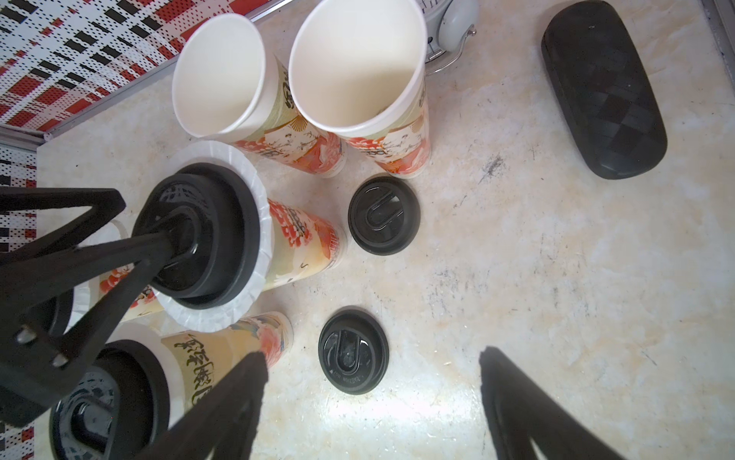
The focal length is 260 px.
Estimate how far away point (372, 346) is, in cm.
29.0
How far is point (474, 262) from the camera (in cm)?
28.2
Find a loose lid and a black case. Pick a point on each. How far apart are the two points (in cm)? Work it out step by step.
Loose lid: at (353, 350), depth ~ 29.9 cm
Black case: at (604, 87), depth ~ 22.6 cm
Offset across the image ~ 33.4 cm
Depth offset = 29.9 - 22.6 = 7.3 cm
Distance = sqrt(offset across the image**2 + depth offset**2) = sqrt(33.4**2 + 7.3**2) = 34.2 cm
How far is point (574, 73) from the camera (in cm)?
23.8
